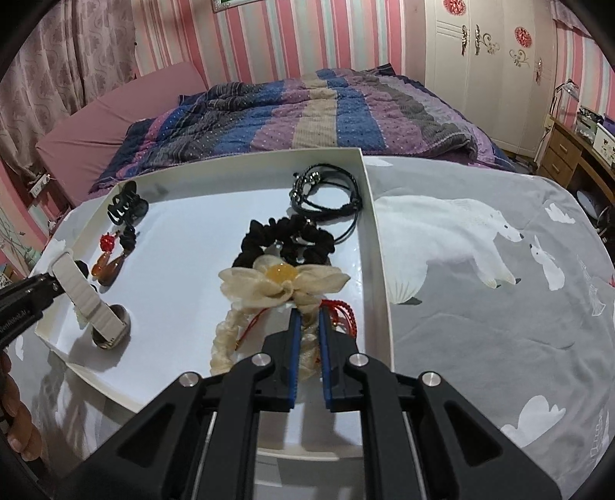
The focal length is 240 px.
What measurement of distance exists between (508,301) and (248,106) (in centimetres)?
146.6

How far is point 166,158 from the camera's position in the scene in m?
0.899

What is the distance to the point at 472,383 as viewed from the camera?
10.5 centimetres

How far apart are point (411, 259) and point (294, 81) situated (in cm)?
205.3

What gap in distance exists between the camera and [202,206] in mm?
236

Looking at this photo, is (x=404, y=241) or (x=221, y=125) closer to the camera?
(x=404, y=241)

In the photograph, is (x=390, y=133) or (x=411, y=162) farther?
(x=390, y=133)

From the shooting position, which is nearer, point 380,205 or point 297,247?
point 297,247

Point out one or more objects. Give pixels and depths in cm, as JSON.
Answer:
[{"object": "grey animal-print cloth", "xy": [481, 288], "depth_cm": 14.4}, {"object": "cream bow scrunchie", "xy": [281, 285], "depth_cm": 11.9}, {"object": "black scrunchie", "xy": [288, 240], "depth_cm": 17.1}]

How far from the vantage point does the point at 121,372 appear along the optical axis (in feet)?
0.409

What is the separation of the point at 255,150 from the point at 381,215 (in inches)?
29.37

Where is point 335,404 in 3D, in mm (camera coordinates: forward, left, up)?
(63, -9, -48)

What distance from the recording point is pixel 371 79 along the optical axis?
4.794 feet

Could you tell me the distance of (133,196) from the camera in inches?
8.89

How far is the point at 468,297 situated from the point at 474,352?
4.2 centimetres

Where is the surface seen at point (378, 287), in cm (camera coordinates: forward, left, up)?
(13.4, -4.1, -2.0)

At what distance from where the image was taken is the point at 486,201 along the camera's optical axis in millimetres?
200

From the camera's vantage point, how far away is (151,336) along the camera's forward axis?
0.480 ft
